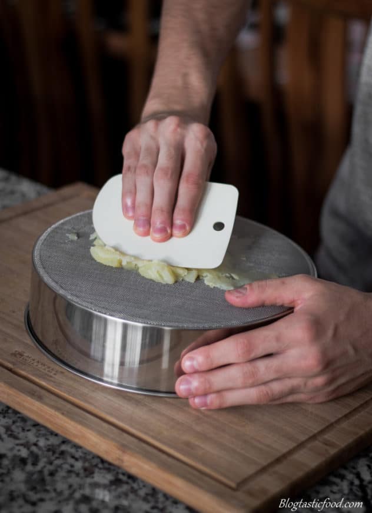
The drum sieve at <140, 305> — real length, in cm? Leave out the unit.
23.5

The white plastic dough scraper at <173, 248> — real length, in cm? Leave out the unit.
11.8

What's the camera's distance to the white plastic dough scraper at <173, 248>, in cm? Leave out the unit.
90.8

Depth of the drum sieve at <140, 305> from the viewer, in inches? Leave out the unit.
33.7

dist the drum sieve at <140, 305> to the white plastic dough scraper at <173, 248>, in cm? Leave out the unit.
7.2

